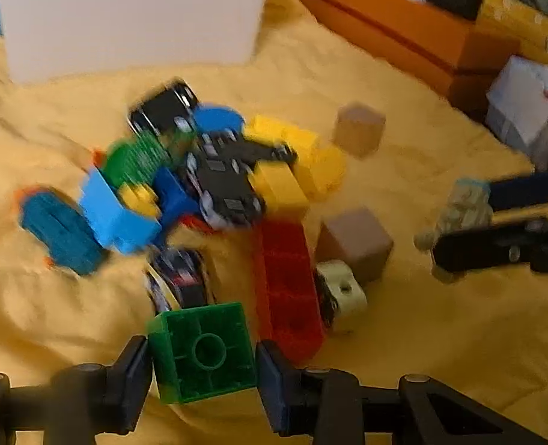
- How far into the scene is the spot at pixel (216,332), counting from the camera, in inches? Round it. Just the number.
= 5
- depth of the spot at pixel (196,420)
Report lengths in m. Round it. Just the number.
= 0.16
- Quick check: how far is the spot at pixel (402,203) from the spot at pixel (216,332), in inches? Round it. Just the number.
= 8
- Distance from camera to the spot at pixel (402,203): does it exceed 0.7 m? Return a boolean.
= False
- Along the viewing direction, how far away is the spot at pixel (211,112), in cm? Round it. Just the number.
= 33
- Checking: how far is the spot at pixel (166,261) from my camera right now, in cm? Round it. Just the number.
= 20
